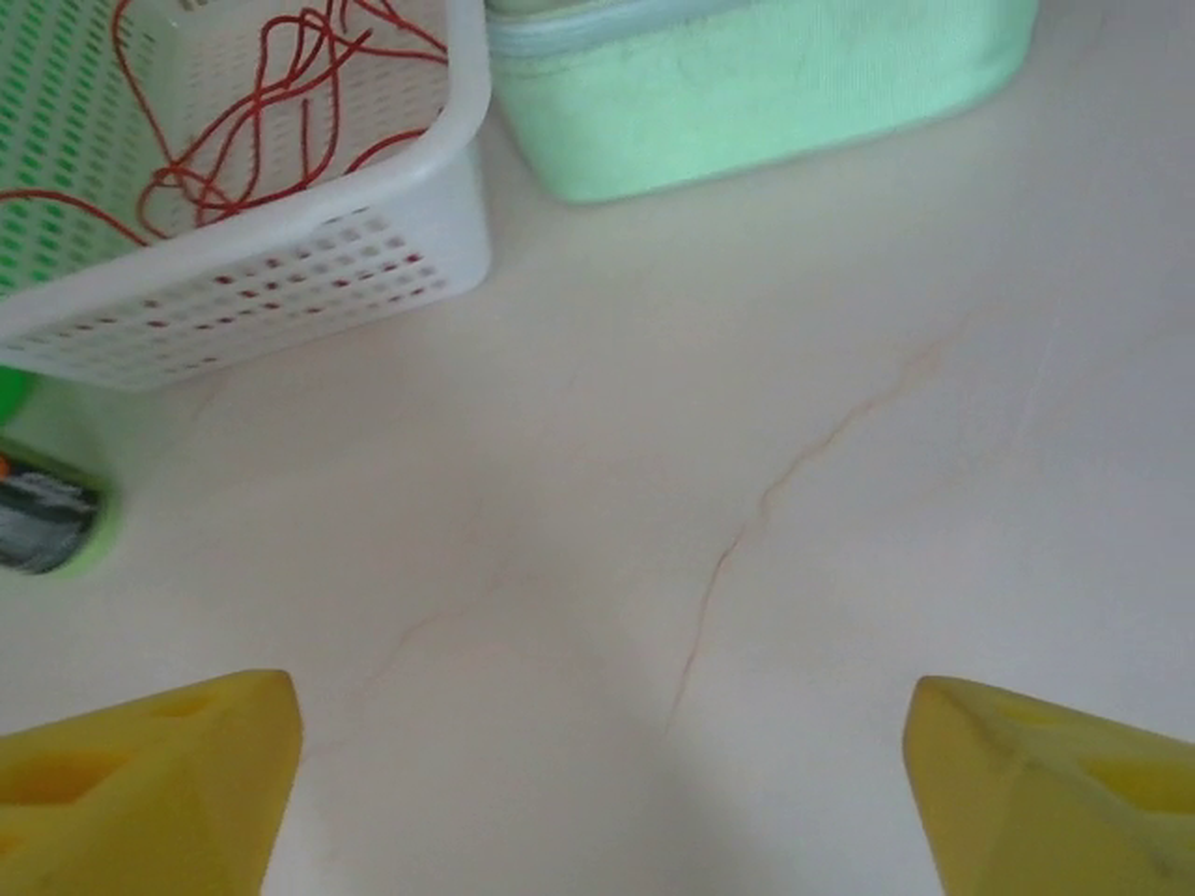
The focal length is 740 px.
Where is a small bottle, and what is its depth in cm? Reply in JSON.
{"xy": [56, 512], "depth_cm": 30.1}
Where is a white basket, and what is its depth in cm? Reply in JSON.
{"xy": [387, 238], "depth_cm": 26.1}
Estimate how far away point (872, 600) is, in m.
0.235
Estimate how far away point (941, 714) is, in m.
0.086
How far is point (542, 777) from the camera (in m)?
0.239
